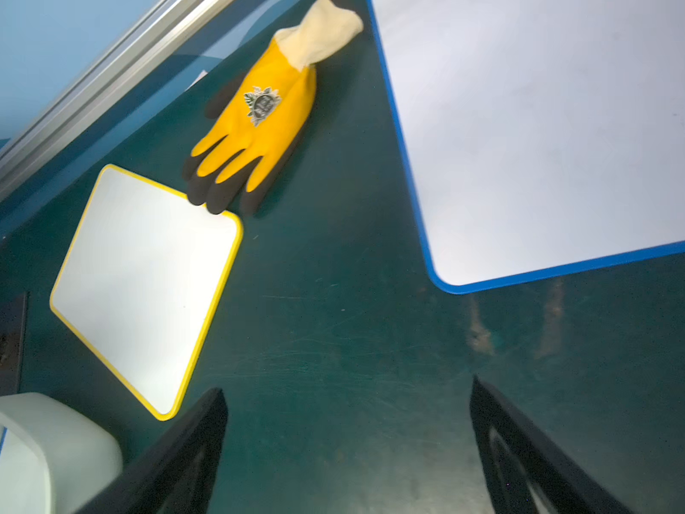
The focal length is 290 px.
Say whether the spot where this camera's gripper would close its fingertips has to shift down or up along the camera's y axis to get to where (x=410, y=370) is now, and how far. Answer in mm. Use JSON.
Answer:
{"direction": "down", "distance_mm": 33}

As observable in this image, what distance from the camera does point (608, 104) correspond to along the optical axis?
0.663ft

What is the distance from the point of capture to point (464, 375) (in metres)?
0.210

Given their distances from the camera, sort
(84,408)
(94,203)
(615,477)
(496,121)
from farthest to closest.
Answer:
1. (94,203)
2. (84,408)
3. (496,121)
4. (615,477)

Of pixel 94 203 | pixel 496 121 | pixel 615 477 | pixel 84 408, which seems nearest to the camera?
pixel 615 477

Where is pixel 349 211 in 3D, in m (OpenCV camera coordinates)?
(0.006, -0.040, 0.265)

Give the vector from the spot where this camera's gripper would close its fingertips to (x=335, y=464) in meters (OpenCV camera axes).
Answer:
(-0.006, 0.106, 0.136)

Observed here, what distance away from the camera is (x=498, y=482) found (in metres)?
0.085

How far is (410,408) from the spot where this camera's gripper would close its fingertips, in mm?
145

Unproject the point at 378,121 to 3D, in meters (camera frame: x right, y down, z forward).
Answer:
(0.034, -0.121, 0.269)

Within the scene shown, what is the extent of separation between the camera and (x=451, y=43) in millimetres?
254

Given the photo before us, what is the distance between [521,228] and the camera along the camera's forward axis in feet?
0.691

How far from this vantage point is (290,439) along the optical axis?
0.250 m

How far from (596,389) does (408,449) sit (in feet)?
0.413

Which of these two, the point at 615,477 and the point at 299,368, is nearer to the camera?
the point at 615,477

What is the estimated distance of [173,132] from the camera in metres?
0.385

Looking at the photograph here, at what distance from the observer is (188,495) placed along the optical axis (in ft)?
0.267

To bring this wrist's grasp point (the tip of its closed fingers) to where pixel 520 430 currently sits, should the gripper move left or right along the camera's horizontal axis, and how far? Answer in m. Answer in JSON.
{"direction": "right", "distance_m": 0.045}

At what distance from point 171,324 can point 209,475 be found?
0.915 feet

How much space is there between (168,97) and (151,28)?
0.336 feet

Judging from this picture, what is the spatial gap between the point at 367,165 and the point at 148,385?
321 mm

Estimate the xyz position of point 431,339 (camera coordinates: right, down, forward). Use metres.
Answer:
(0.068, 0.057, 0.222)

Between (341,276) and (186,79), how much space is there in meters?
0.342

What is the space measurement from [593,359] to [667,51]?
0.665 ft

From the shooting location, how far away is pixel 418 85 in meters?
0.260

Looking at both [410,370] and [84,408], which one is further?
[84,408]

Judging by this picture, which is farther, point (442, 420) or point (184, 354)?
point (184, 354)
